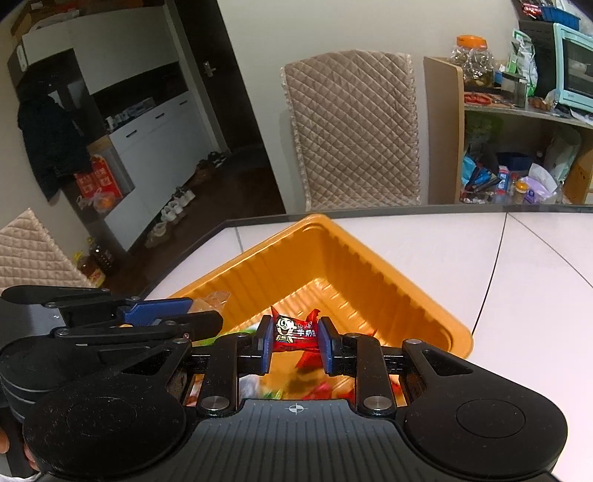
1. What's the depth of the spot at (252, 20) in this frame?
Around 31.5 in.
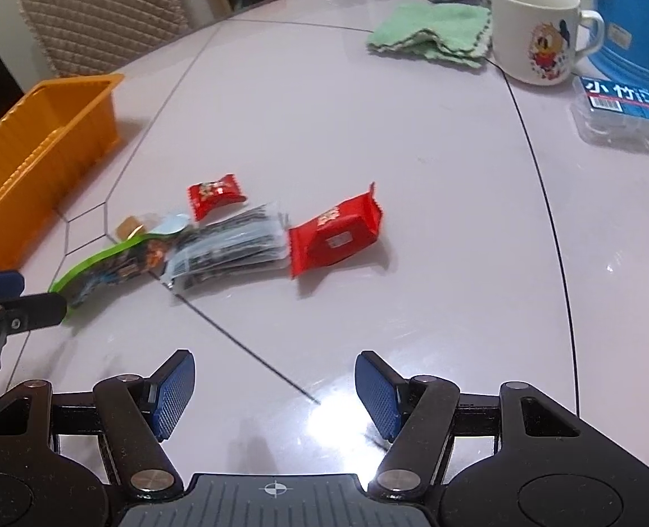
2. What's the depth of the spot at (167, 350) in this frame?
Around 9.8 in.
